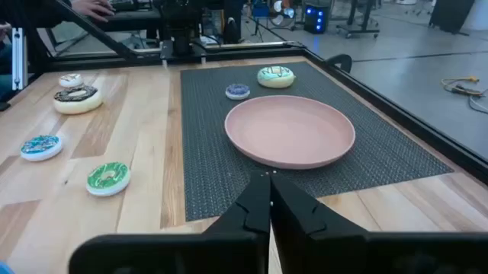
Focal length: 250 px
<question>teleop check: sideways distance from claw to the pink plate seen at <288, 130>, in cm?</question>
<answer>6.0cm right.</answer>
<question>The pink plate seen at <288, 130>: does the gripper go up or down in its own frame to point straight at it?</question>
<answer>Down.</answer>
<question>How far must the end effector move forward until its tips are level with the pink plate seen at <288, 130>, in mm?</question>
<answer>288mm.</answer>
